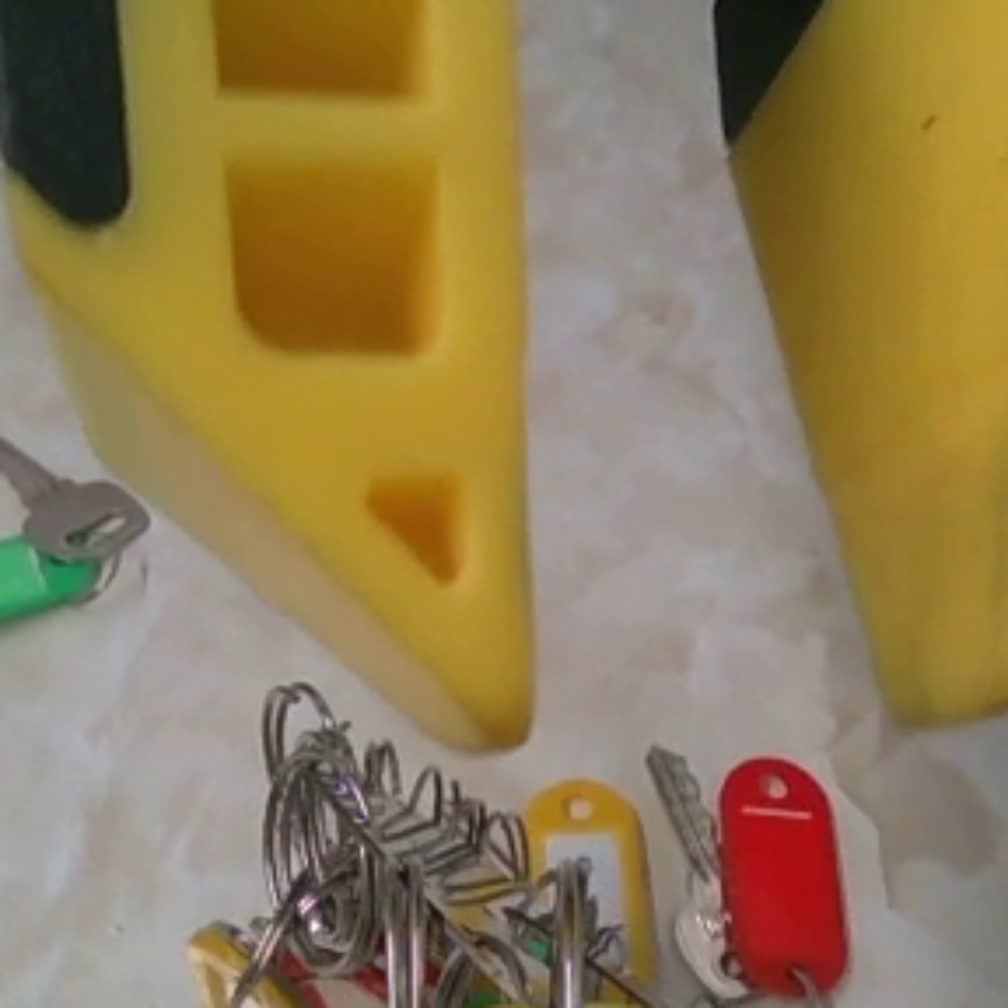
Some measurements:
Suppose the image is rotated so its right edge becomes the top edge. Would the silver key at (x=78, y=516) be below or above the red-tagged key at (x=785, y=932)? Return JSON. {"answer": "below"}
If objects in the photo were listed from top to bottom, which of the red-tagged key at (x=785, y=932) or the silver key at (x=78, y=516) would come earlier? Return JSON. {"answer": "the silver key"}
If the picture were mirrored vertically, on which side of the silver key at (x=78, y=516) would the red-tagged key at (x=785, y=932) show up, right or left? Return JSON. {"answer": "right"}
